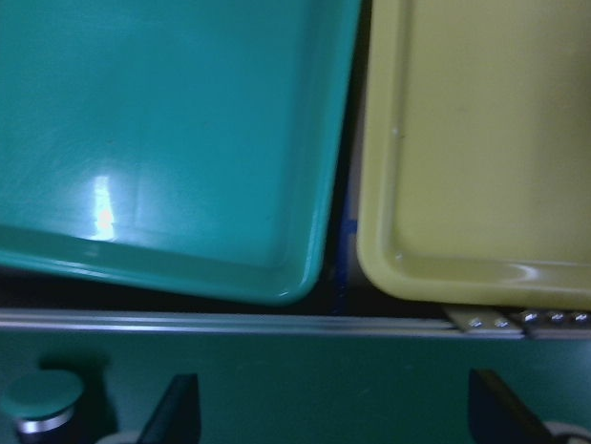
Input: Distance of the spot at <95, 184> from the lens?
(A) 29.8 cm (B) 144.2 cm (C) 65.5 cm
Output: A
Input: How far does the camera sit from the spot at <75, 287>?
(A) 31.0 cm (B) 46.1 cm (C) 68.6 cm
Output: A
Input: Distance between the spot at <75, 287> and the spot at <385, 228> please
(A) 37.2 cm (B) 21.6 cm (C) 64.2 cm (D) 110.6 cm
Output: B
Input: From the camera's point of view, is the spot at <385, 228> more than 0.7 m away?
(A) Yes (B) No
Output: B
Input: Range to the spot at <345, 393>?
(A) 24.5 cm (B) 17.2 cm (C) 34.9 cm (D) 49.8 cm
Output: A
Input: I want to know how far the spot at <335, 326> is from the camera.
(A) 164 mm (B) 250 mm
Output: B
